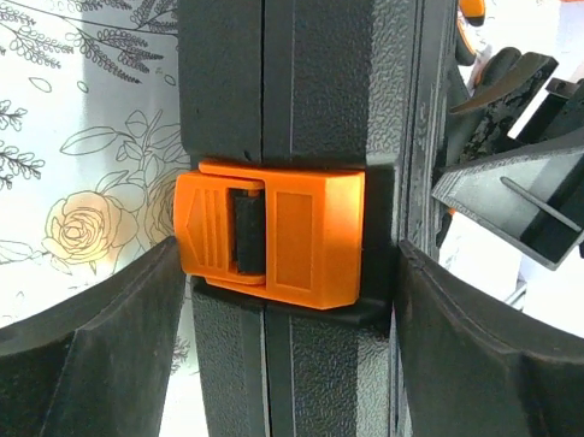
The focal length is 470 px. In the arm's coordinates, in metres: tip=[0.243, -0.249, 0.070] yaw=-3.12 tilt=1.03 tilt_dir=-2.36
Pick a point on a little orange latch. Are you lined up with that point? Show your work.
Little orange latch: at (308, 235)
Where the gripper would land, going straight down: (287, 249)
Error right in the picture ≈ -0.015 m (as if seen from straight overhead; perspective puts the point's pixel right of the landing spot)
Error up in the picture ≈ 0.013 m
Picture right, in the arm's axes = (cos(yaw), sin(yaw)) = (cos(-3.12), sin(-3.12)) = (-1.000, -0.022)
Picture up, in the arm's axes = (-sin(yaw), cos(yaw)) = (0.022, -1.000)
Move = error right × picture right + error up × picture up = -0.015 × (-1.000, -0.022) + 0.013 × (0.022, -1.000) = (0.015, -0.013) m
Goal = tip + move = (0.243, -0.249) + (0.015, -0.013) = (0.258, -0.262) m
Length of the move = √(0.015² + (-0.013)²) = 0.01985 m
Lined up (within 0.02 m)? 0.01985 < 0.02, so yes
